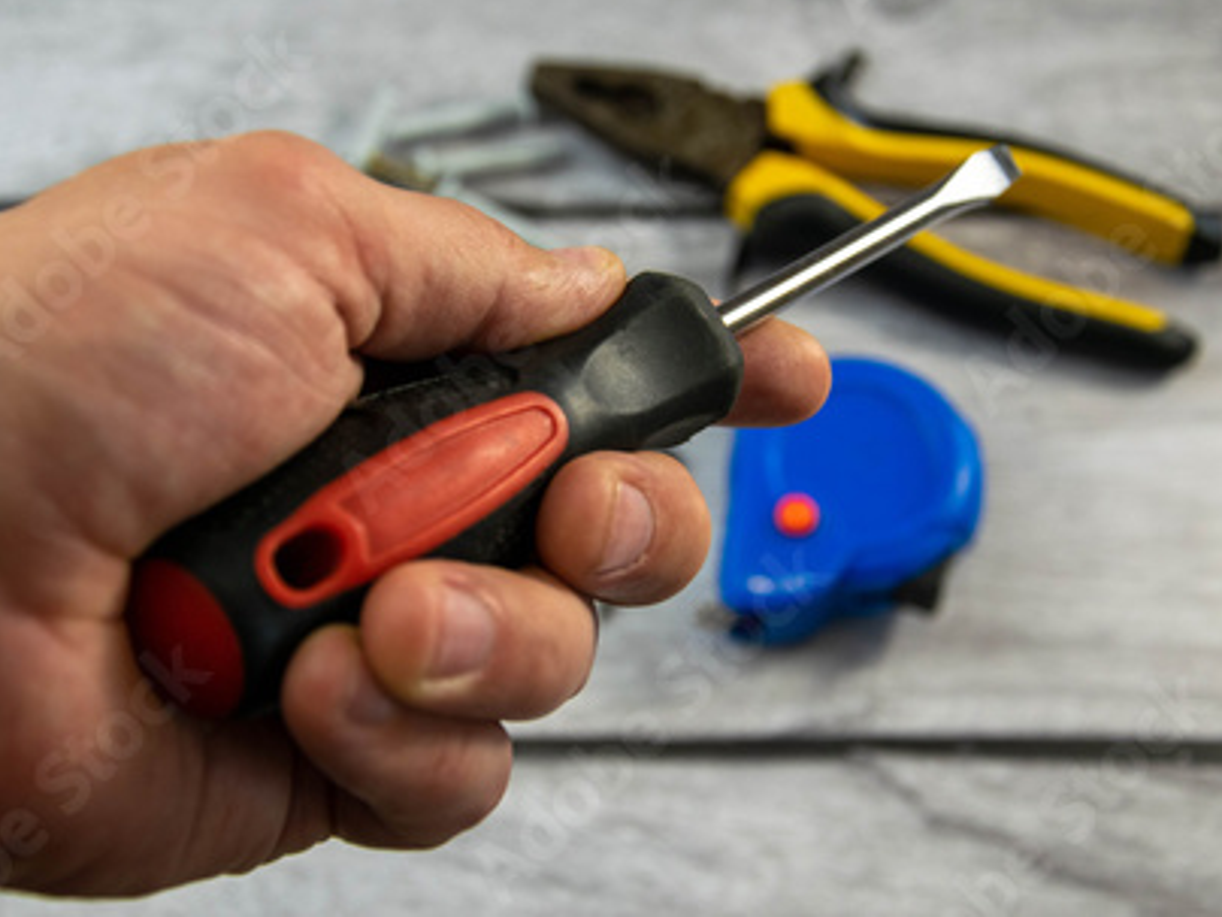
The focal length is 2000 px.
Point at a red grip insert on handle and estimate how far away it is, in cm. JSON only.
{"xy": [409, 497], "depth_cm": 29.9}
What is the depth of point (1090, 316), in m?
0.43
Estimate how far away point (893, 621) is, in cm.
42.2
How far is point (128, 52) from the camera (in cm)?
49.0
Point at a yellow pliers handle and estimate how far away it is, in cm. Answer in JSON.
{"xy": [1032, 192], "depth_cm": 45.0}
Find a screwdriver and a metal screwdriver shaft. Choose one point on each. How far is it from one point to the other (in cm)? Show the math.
Screwdriver: at (467, 461), depth ≈ 30.4 cm
Metal screwdriver shaft: at (875, 237), depth ≈ 34.4 cm
Difference in the image plane ≈ 7.8 cm
Depth difference = 34.4 − 30.4 = 4.0 cm
Straight-line distance = √(difference in the image plane² + depth difference²) = √(7.8² + 4.0²) = 8.8 cm
